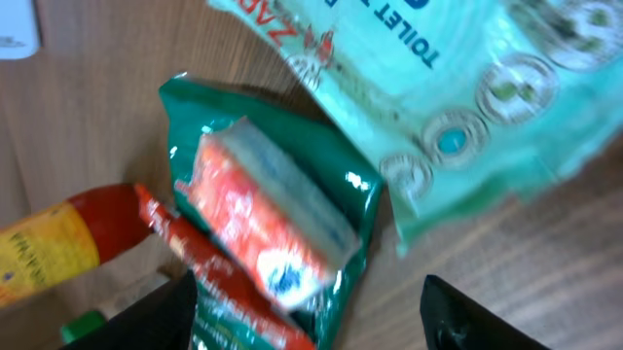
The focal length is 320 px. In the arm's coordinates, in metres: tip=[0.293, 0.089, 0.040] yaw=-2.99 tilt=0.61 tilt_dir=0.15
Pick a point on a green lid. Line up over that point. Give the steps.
Green lid: pixel (91, 320)
Where the gripper would land: (344, 252)
Offset right in the image: about -0.199 m
Offset up in the image: about -0.136 m
Image right, in the arm's axes = (cos(yaw), sin(yaw)) = (cos(-2.99), sin(-2.99)) = (-0.989, -0.151)
Image up, in the arm's axes = (-sin(yaw), cos(yaw)) = (0.151, -0.989)
Move = offset right * image right + offset up * image up = -0.199 * (-0.989, -0.151) + (-0.136) * (0.151, -0.989) = (0.176, 0.165) m
Goal = tip + move = (0.293, 0.089) + (0.176, 0.165) = (0.469, 0.254) m
Length of the move = sqrt(0.176^2 + 0.165^2) = 0.241 m
Lined up to begin with (within 0.02 m)? 0.241 >= 0.02, so no
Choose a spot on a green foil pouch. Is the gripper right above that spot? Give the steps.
Green foil pouch: pixel (204, 108)
Where the gripper would land: (344, 252)
Offset right in the image: about -0.089 m
Offset up in the image: about 0.037 m
Image right, in the arm's axes = (cos(yaw), sin(yaw)) = (cos(-2.99), sin(-2.99)) = (-0.989, -0.151)
Image up, in the arm's axes = (-sin(yaw), cos(yaw)) = (0.151, -0.989)
Move = offset right * image right + offset up * image up = -0.089 * (-0.989, -0.151) + 0.037 * (0.151, -0.989) = (0.094, -0.023) m
Goal = tip + move = (0.293, 0.089) + (0.094, -0.023) = (0.387, 0.066) m
Length of the move = sqrt(0.094^2 + (-0.023)^2) = 0.097 m
Lined up (within 0.02 m)? 0.097 >= 0.02, so no
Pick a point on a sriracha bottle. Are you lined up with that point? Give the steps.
Sriracha bottle: pixel (63, 241)
Where the gripper would land: (344, 252)
Offset right in the image: about -0.205 m
Offset up in the image: about -0.065 m (measured in the arm's xy plane; from this camera angle, the point appears above the landing spot)
Image right, in the arm's axes = (cos(yaw), sin(yaw)) = (cos(-2.99), sin(-2.99)) = (-0.989, -0.151)
Image up, in the arm's axes = (-sin(yaw), cos(yaw)) = (0.151, -0.989)
Move = offset right * image right + offset up * image up = -0.205 * (-0.989, -0.151) + (-0.065) * (0.151, -0.989) = (0.193, 0.095) m
Goal = tip + move = (0.293, 0.089) + (0.193, 0.095) = (0.486, 0.184) m
Length of the move = sqrt(0.193^2 + 0.095^2) = 0.215 m
Lined up (within 0.02 m)? 0.215 >= 0.02, so no
